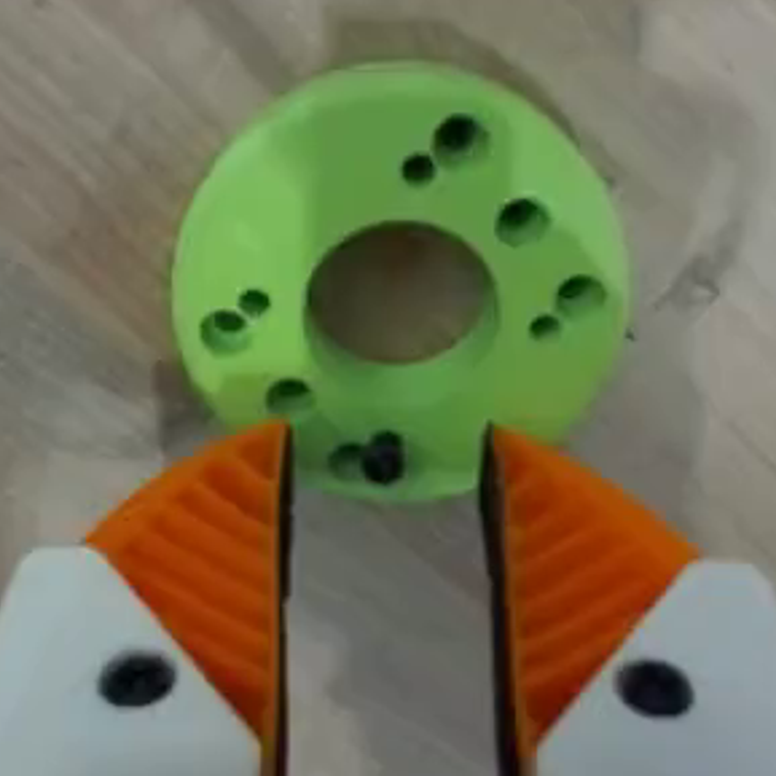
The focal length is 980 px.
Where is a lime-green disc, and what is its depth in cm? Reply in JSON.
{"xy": [398, 140], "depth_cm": 17.3}
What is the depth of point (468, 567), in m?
0.242
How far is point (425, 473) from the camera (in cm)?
21.8
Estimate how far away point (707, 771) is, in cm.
10.7
